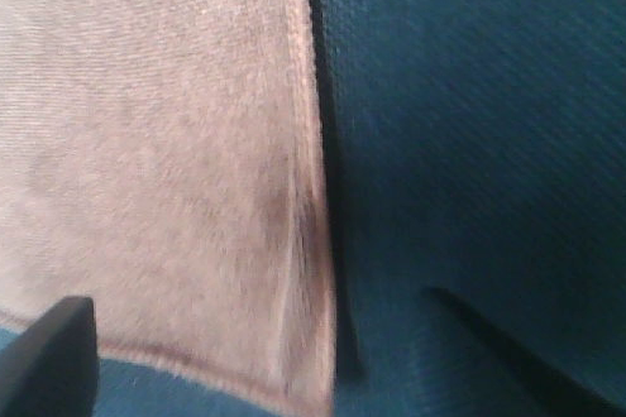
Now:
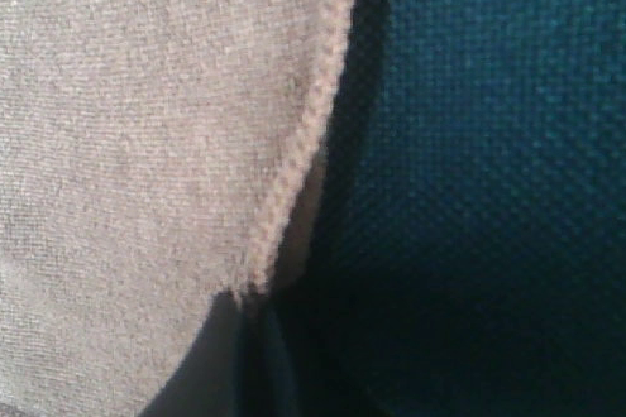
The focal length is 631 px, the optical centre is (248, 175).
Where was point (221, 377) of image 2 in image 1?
on the gripper
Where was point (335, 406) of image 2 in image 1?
on the gripper
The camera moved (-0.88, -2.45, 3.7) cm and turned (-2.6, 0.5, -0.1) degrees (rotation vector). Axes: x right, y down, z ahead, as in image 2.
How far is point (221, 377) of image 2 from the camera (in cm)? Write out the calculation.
Match in image 1: it moves with the camera, so can't triangulate
Depth ≈ 8.6 cm
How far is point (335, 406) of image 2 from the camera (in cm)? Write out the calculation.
Match in image 1: it moves with the camera, so can't triangulate
Depth ≈ 7.9 cm
